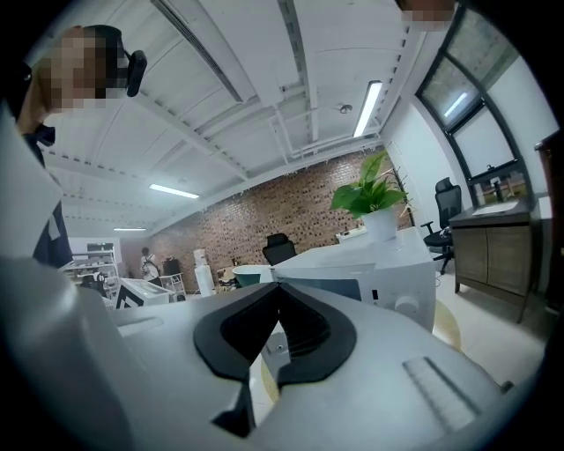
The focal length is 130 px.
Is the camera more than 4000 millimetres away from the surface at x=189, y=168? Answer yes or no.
No.
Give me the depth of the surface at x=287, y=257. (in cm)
194.9 centimetres.
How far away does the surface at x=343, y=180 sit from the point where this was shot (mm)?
2734 millimetres.
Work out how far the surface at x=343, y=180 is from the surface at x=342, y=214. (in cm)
77.7 centimetres.
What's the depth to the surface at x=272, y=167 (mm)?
3209 millimetres.
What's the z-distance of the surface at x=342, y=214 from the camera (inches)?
106.2 inches.
